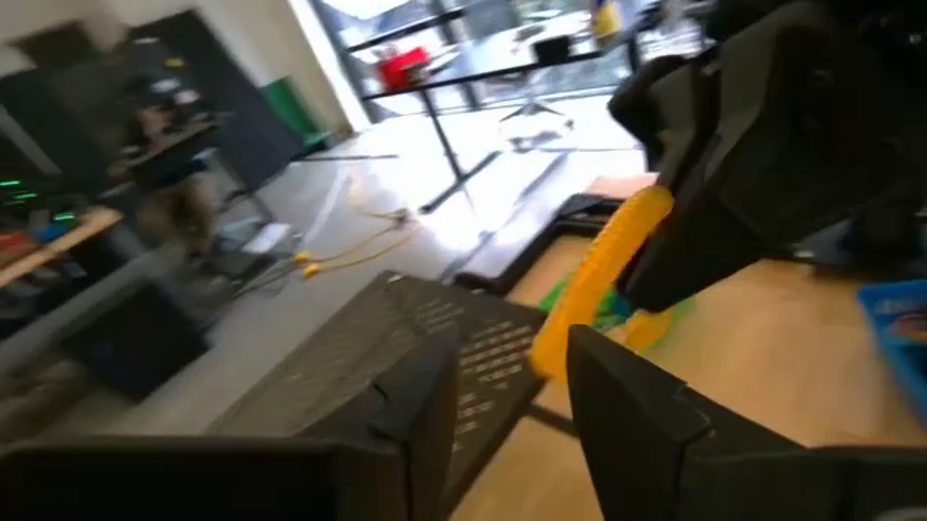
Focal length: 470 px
Operator: Before grasping the blue bin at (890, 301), should you move the gripper right?
Robot: yes
Operator: How much more must the gripper move forward for its fingers to be level with the blue bin? A rough figure will do.
Robot: roughly 24 cm
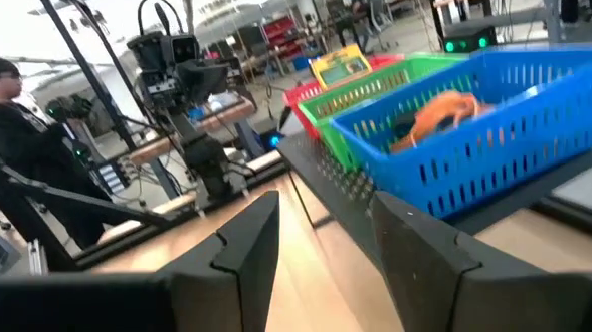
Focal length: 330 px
Operator: Before grasping the blue bin at (482, 156), should you move the gripper right?
Robot: yes
Operator: How much more must the gripper move forward for its fingers to be level with the blue bin at (482, 156)? A rough figure will do.
Robot: roughly 7 cm
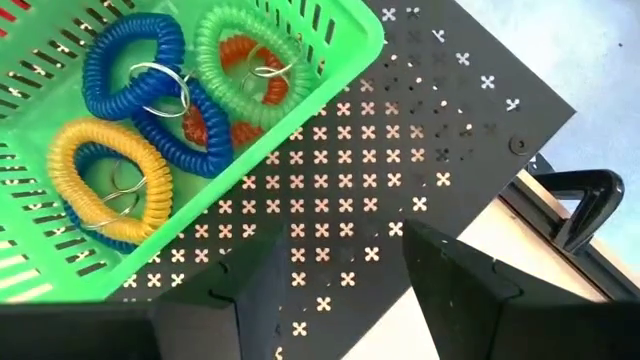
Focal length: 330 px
Operator: Before grasping the yellow coil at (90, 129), should you move the gripper right?
Robot: no
Operator: How much more must the gripper move forward for its fingers to be level with the yellow coil? A rough figure will do.
Robot: roughly 4 cm
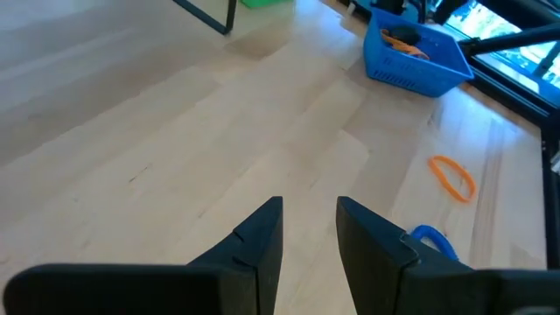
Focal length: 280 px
Operator: Before grasping the blue bin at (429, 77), should you move the gripper right?
Robot: yes
Operator: How much more must the gripper move forward for its fingers to be level with the blue bin? A rough figure will do.
Robot: roughly 33 cm
